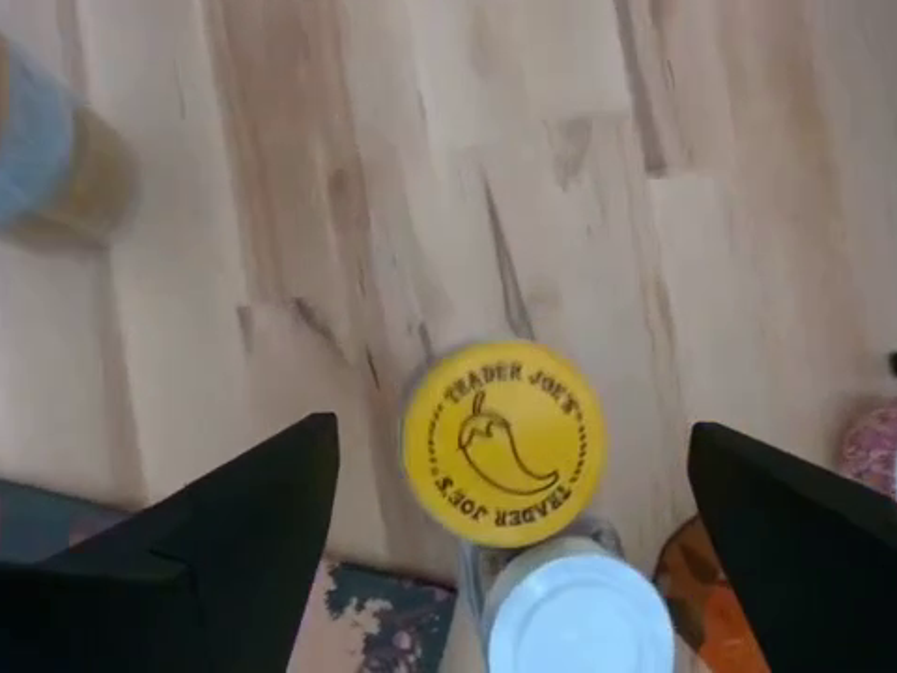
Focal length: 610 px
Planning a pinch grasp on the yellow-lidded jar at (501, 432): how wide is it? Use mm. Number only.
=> 47
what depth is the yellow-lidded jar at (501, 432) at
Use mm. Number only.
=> 139
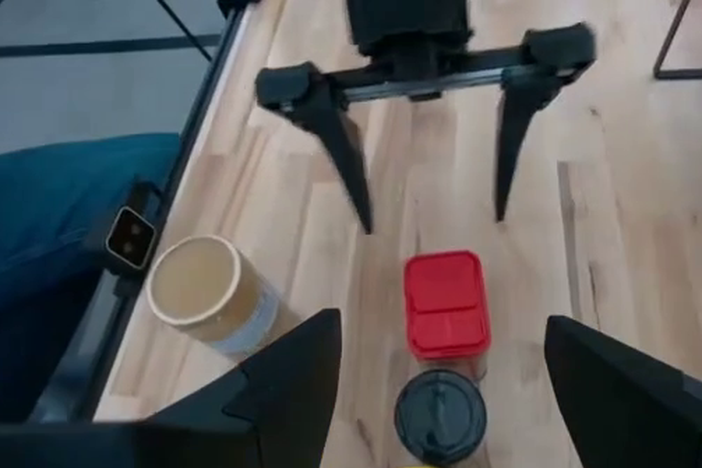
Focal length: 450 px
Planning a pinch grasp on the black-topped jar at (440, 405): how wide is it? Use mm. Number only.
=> 44
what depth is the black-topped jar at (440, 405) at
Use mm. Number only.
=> 218
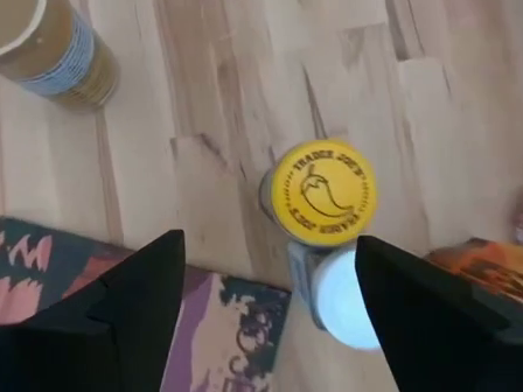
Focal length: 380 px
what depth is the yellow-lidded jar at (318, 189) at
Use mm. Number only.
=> 169
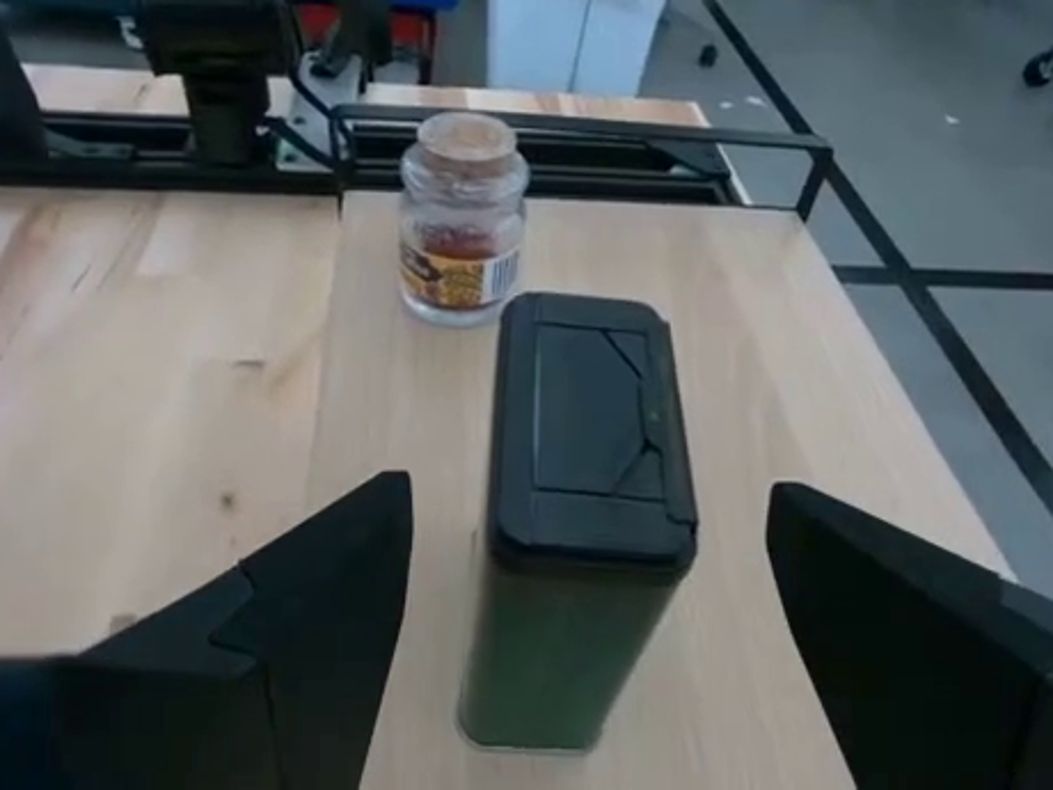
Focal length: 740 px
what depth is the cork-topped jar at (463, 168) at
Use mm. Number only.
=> 219
